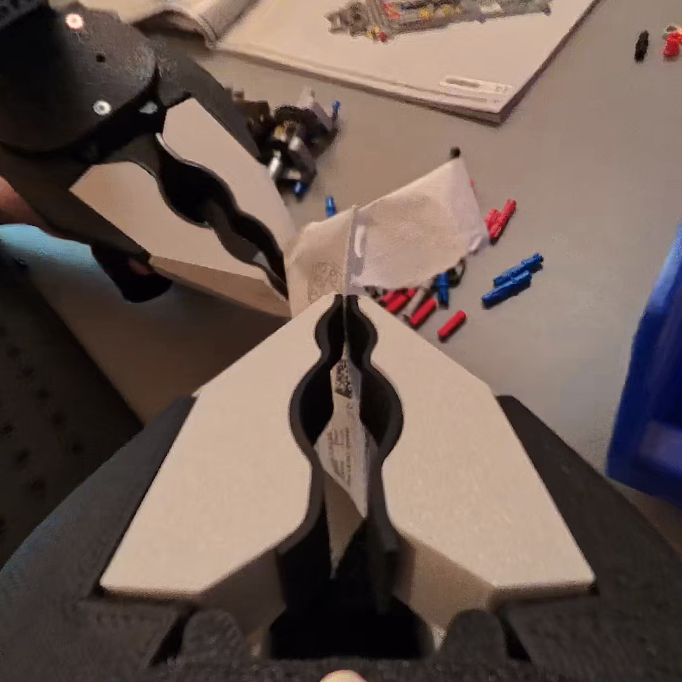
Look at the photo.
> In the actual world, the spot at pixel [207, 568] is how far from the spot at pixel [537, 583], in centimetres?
About 4.2 cm.
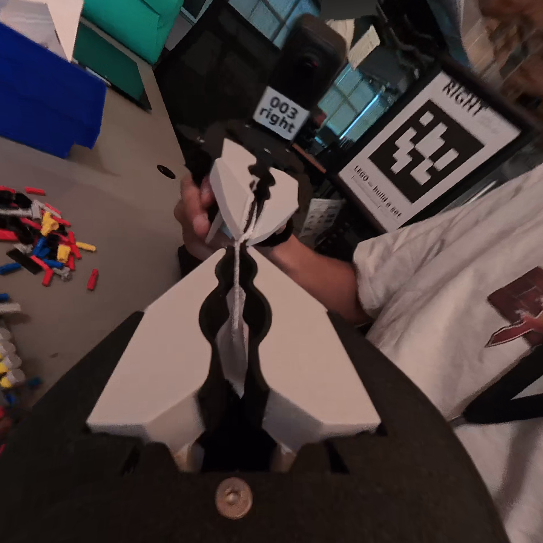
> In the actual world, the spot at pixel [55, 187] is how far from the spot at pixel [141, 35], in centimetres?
About 99.0 cm.
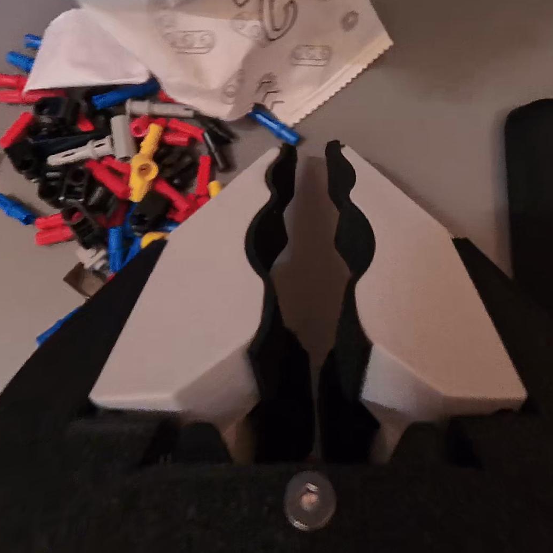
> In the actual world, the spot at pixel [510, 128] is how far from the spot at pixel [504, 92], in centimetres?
About 2.3 cm.
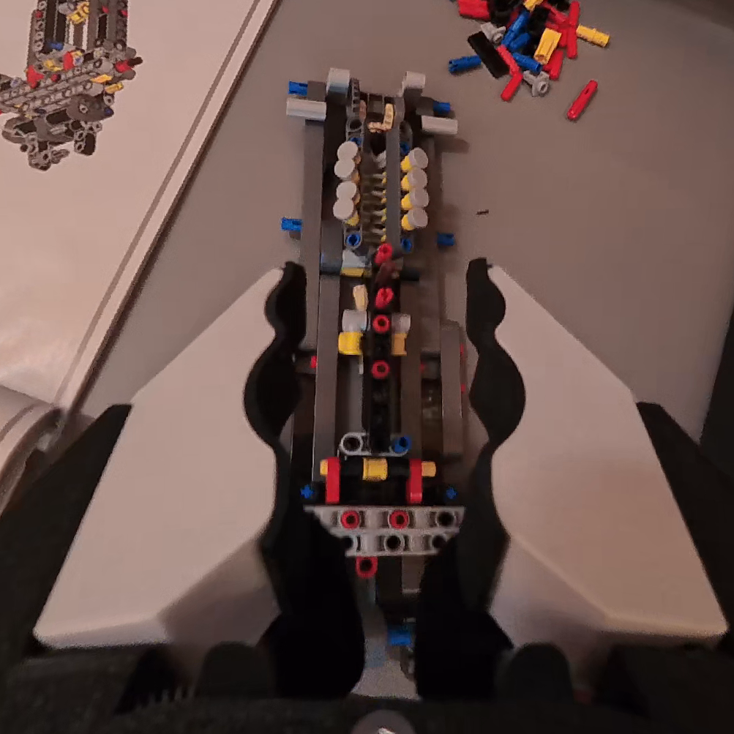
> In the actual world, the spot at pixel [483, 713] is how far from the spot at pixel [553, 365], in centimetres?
About 6.2 cm.
